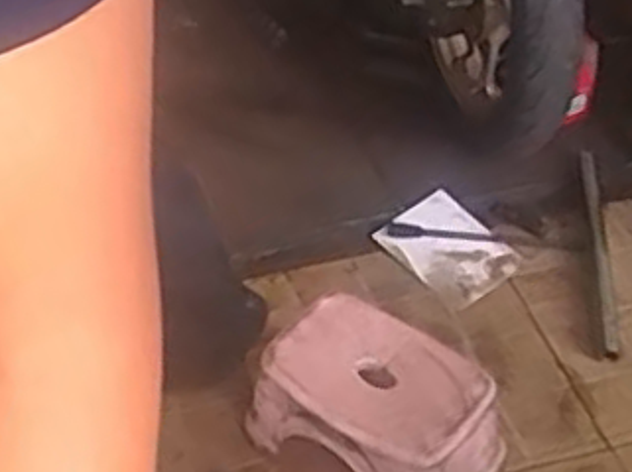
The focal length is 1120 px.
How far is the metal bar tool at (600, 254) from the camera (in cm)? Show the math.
Edges: (585, 149), (612, 359)
Actual size parallel to the image plane ≈ 30.1 cm
Size in the image = √((612 - 585)² + (359 - 149)²) = 212 px
Distance from the camera = focal length · actual size / size in the image = 1120 · 30.1 / 212 = 159.0 cm
